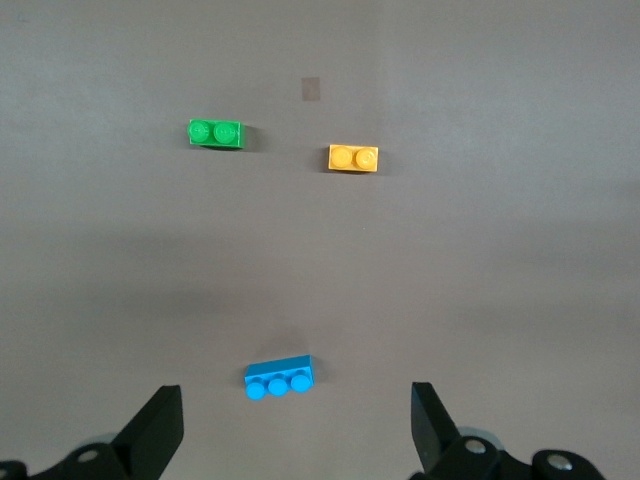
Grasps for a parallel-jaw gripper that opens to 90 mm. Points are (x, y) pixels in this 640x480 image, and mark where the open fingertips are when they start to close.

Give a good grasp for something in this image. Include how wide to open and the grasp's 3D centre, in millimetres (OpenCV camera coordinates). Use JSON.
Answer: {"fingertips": [[218, 154], [219, 114]], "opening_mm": 51, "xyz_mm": [-136, -143, 504]}

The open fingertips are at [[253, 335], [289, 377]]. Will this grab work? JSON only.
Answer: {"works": false, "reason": "finger_hits_object"}

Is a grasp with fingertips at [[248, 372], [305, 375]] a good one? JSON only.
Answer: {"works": false, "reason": "too_narrow"}

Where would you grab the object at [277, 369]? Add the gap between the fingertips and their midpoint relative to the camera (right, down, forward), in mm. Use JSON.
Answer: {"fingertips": [[265, 360], [268, 395]], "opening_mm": 56, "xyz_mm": [-82, 196, 566]}

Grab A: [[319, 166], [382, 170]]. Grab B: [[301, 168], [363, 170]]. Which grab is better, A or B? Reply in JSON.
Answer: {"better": "A", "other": "finger_hits_object"}

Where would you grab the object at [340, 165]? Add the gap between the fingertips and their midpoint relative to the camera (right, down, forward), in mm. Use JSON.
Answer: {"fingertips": [[350, 177], [353, 139]], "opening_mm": 50, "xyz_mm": [38, -114, 516]}

